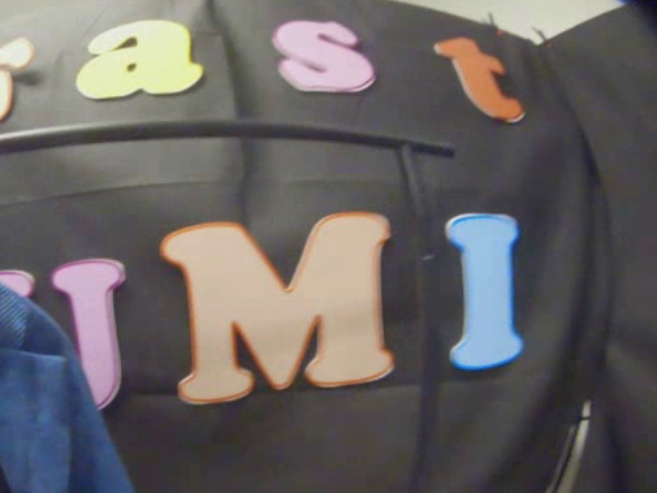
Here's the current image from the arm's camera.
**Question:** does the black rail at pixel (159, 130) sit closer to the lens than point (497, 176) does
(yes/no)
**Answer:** Yes

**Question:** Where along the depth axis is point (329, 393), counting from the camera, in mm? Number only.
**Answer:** 631

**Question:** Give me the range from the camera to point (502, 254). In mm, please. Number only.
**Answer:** 738

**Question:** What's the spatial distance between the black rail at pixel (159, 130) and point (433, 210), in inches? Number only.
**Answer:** 21.7

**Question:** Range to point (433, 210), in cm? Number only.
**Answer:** 73.6

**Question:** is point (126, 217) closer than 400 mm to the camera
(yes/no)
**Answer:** No

